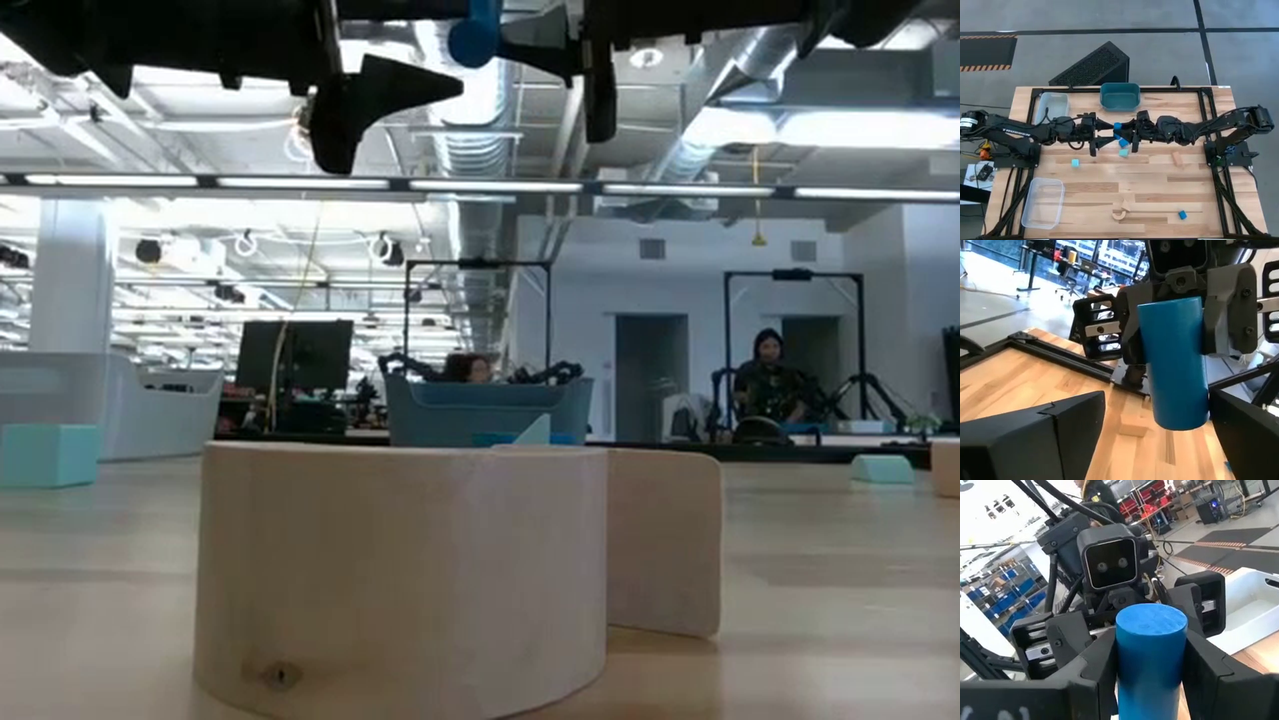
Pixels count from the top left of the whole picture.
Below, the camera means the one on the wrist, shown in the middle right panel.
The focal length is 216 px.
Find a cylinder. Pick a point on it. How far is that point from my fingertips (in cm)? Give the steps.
Where the fingertips would meet: at (1156, 399), depth ≈ 11.0 cm
Cylinder: at (1174, 366), depth ≈ 9.6 cm
Forward = object depth − fingertip depth = 9.6 − 11.0 = -1.4 cm
Right of the fingertips ≈ 0.7 cm
Down from the fingertips ≈ -1.7 cm
Distance = √(forward² + right² + down²) = √((-1.4)² + 0.7² + (-1.7)²) = 2.3 cm
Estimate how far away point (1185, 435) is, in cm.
53.2
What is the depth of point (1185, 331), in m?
0.093
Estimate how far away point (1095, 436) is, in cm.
9.2
